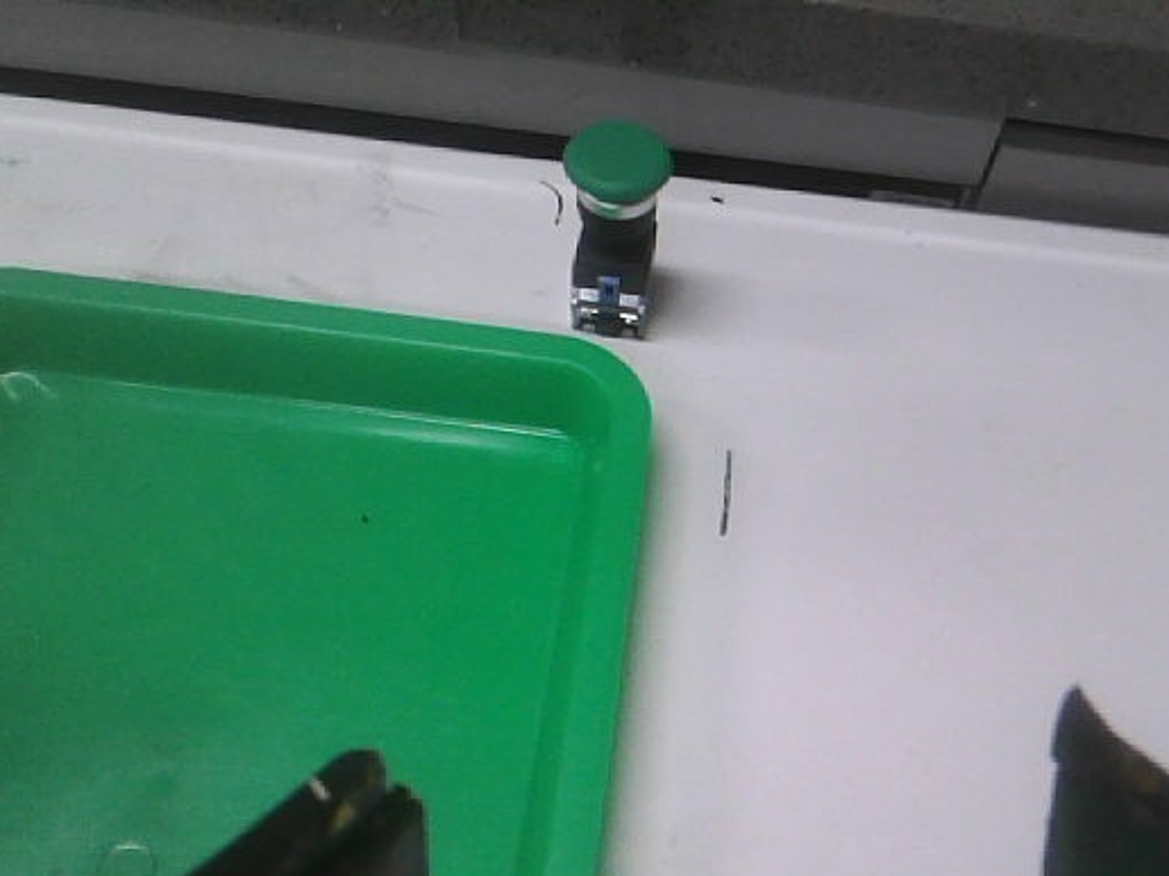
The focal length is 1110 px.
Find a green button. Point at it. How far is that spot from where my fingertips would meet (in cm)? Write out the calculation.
Where the fingertips would meet: pixel (734, 824), depth ≈ 11.7 cm
Green button: pixel (618, 164), depth ≈ 39.1 cm
Ahead = object depth − fingertip depth = 39.1 − 11.7 = 27.4 cm
Right of the fingertips ≈ -3.3 cm
Down from the fingertips ≈ -15.5 cm
Total distance = √(ahead² + right² + down²) = √(27.4² + (-3.3)² + (-15.5)²) = 31.7 cm
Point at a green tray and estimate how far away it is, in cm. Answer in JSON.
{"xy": [291, 532], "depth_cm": 37.9}
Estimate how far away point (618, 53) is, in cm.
44.3
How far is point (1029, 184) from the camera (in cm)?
50.5
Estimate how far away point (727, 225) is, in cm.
48.8
